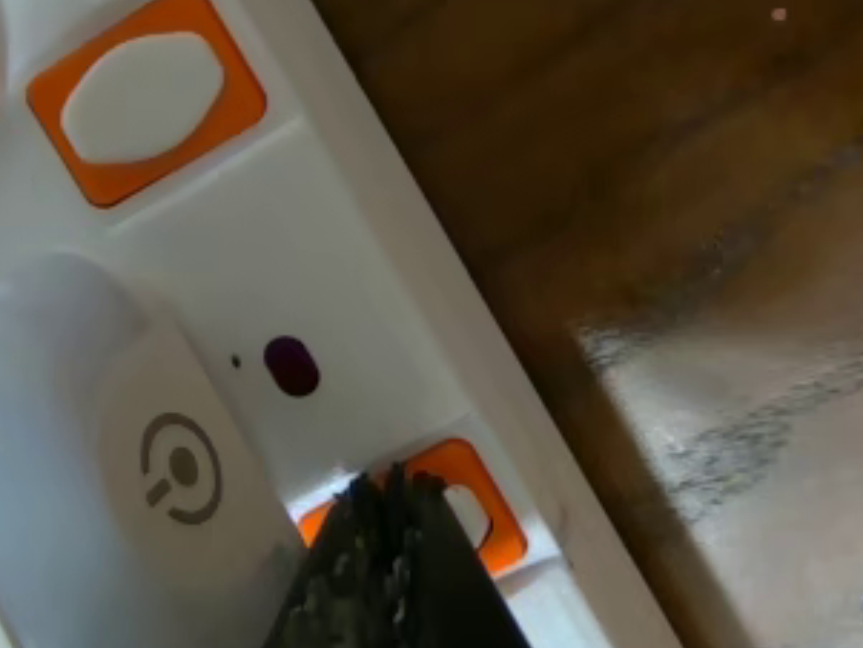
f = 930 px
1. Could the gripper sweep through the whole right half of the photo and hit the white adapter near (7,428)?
No.
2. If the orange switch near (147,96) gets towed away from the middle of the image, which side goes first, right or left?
Left.
